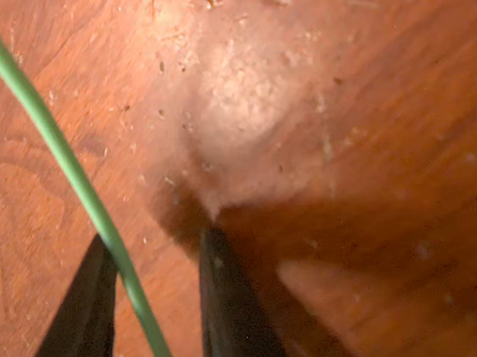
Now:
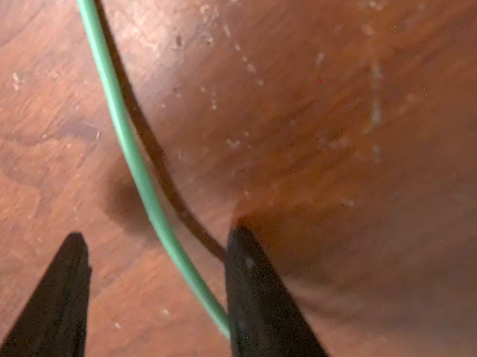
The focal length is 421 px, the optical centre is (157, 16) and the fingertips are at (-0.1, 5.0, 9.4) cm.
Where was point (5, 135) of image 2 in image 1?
[43, 146]
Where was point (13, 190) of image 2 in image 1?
[46, 199]
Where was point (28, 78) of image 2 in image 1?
[59, 96]
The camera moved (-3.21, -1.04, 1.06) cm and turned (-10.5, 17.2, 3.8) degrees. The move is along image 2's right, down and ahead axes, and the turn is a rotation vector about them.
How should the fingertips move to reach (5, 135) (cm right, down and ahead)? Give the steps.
In image 1: (43, 146)
Lens distortion: small
Without the rotation = (43, 146) rotated by (10.5, -17.2, -3.8) degrees = (-93, 89)
Disparity in x = -93 - 5 = -98 px
Pixels from centre = -93 - 157 = -250 px
Depth = (focal length × move right - pixels from centre × move ahead) / disparity = (421 × (-3.21) - (-250) × 1.06) / (-98) = (-1351.41 - (-265)) / (-98) = -1086.41 / (-98) = 11.1 cm
Right of the camera ≈ -4.0 cm
Down from the camera ≈ 2.9 cm
Offset = (right, down, depth) - fingertips = (-4.0, 2.9, 11.1) - (-0.1, 5.0, 9.4) = (-3.9, -2.1, 1.7) cm
Between the fingers? no
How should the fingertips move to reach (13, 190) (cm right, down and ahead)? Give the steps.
In image 1: (46, 199)
Lens distortion: small
Without the rotation = (46, 199) rotated by (10.5, -17.2, -3.8) degrees = (-81, 141)
Disparity in x = -81 - 13 = -94 px
Pixels from centre = -81 - 157 = -238 px
Depth = (focal length × move right - pixels from centre × move ahead) / disparity = (421 × (-3.21) - (-238) × 1.06) / (-94) = (-1351.41 - (-252.28)) / (-94) = -1099.13 / (-94) = 11.7 cm
Right of the camera ≈ -4.0 cm
Down from the camera ≈ 4.5 cm
Offset = (right, down, depth) - fingertips = (-4.0, 4.5, 11.7) - (-0.1, 5.0, 9.4) = (-3.9, -0.5, 2.3) cm
Between the fingers? no
